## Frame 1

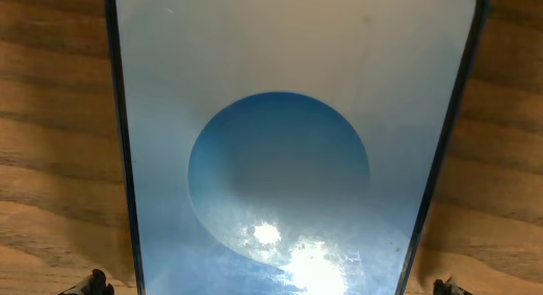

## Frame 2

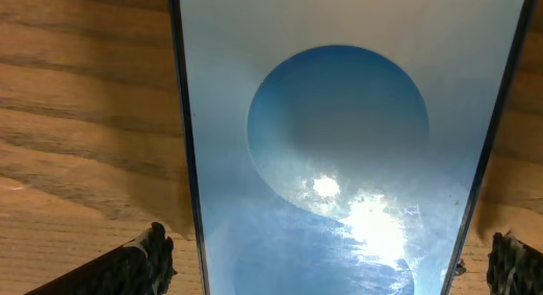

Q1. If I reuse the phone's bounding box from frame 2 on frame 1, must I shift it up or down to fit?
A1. down

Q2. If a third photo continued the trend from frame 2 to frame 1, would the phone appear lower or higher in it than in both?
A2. lower

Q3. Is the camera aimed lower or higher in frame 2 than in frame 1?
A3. lower

